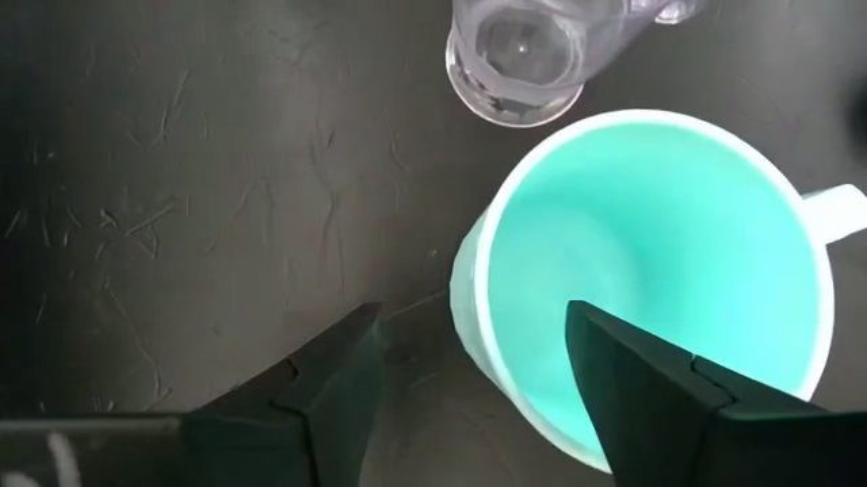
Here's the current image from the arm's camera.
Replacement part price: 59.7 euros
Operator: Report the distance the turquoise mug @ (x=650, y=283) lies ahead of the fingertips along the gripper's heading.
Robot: 58 millimeters
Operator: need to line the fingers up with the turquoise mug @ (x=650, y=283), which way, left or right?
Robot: right
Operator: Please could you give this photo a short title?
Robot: Turquoise cup beneath open gripper
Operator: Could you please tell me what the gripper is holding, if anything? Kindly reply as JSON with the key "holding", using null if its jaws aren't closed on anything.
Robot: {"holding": null}
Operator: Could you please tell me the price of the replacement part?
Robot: The replacement part costs 59.7 euros.
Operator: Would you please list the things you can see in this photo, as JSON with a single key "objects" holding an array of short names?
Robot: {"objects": ["turquoise cup with a white rim and handle", "clear see-through cup", "black gripper jaws", "dark scratched surface"]}
